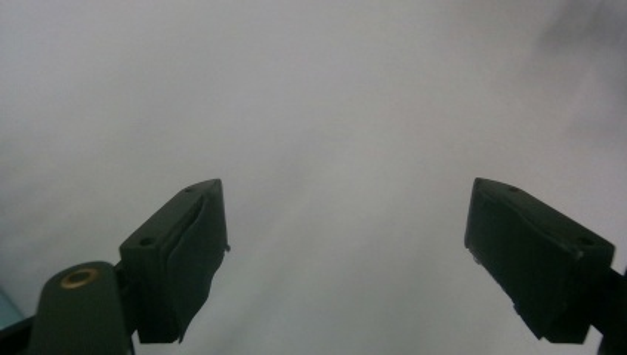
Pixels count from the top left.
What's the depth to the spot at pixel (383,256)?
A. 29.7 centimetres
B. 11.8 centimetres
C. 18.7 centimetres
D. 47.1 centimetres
C
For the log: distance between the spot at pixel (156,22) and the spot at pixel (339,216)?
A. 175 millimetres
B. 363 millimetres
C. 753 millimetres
A
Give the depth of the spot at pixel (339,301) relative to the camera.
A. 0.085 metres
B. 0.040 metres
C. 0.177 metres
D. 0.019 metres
C
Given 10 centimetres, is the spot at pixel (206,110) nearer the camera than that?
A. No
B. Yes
A
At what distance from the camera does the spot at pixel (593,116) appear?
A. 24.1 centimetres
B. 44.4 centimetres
A
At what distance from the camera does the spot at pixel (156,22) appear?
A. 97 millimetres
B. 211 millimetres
B
